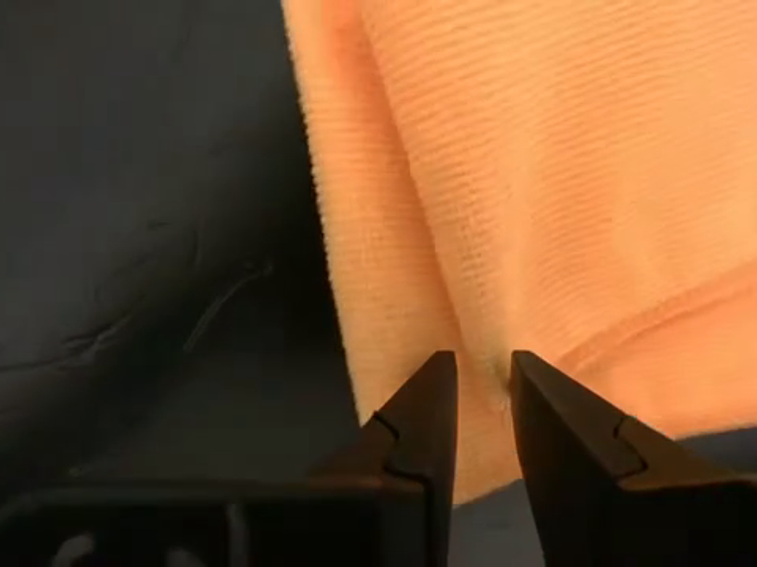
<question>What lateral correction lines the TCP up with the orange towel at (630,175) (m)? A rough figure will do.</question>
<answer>Right: 0.03 m.</answer>
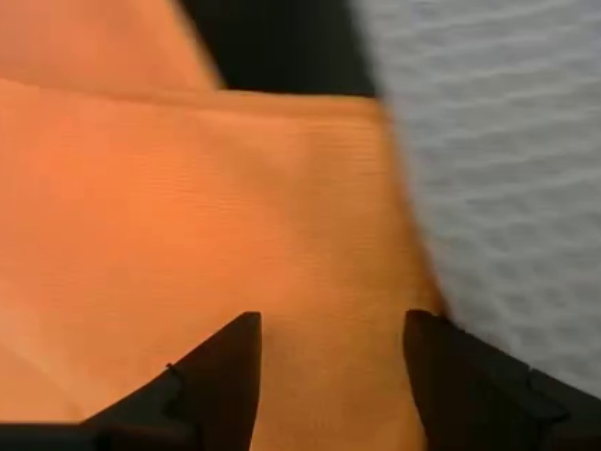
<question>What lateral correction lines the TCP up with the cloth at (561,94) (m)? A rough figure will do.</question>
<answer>Right: 0.05 m.</answer>
